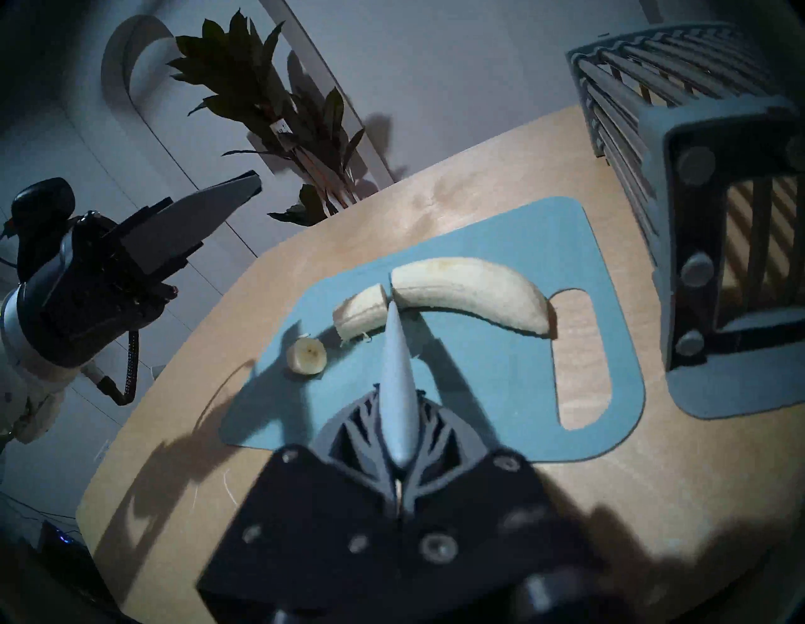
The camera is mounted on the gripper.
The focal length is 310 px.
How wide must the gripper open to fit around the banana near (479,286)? Approx. 2.9 centimetres
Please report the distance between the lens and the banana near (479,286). Approx. 15.6 centimetres
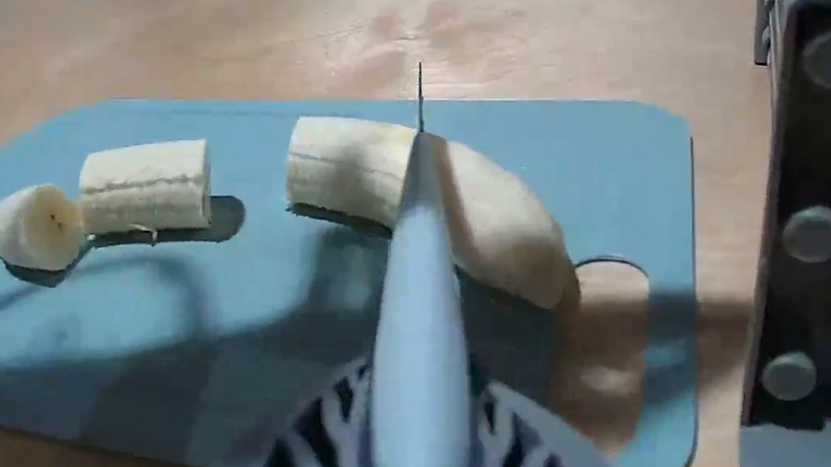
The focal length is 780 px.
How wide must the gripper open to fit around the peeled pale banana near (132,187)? Approx. 2.7 centimetres
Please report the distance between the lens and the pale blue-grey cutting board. Approx. 19.6 centimetres
